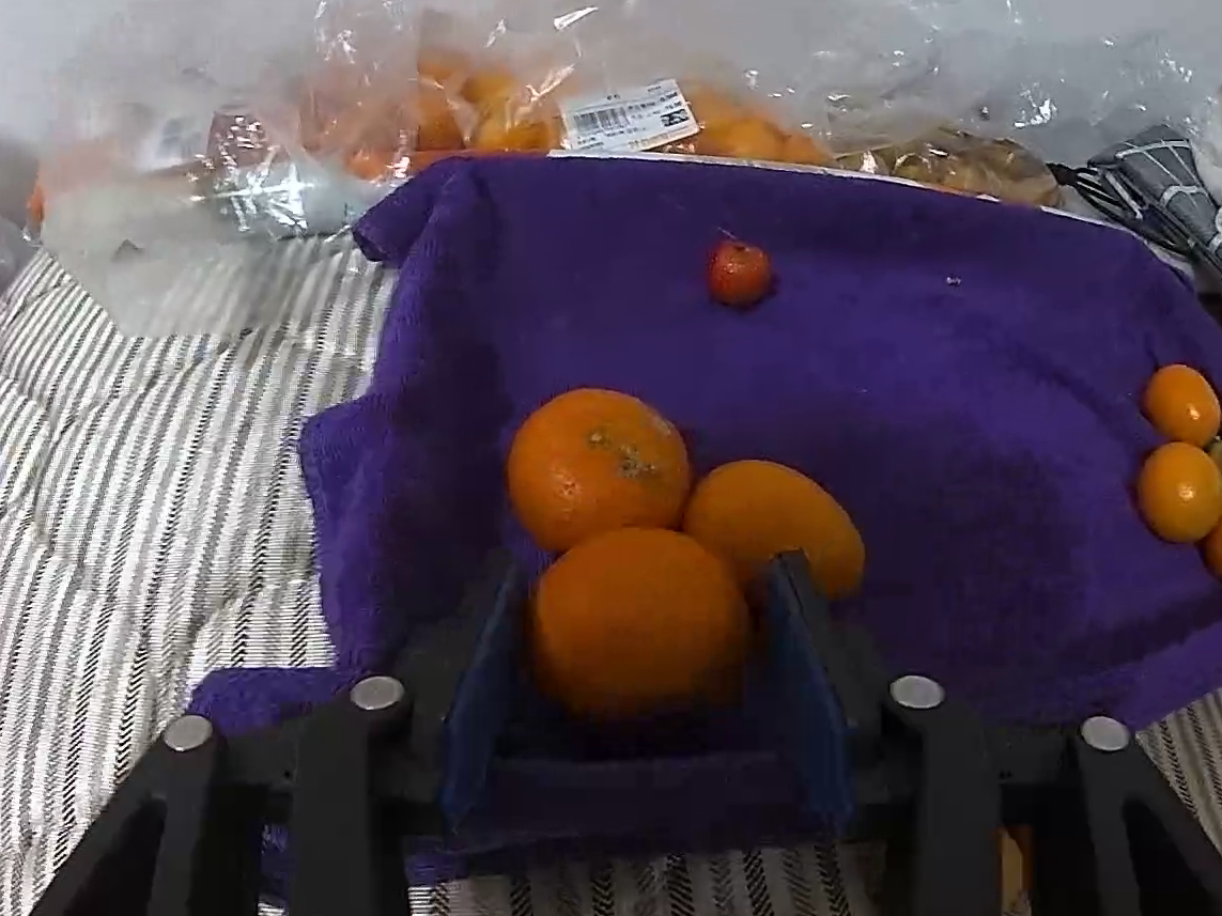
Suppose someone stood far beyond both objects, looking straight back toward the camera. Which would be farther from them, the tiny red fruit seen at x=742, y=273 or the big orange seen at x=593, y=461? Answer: the big orange
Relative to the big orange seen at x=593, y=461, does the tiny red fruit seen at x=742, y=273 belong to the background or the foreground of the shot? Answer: the background
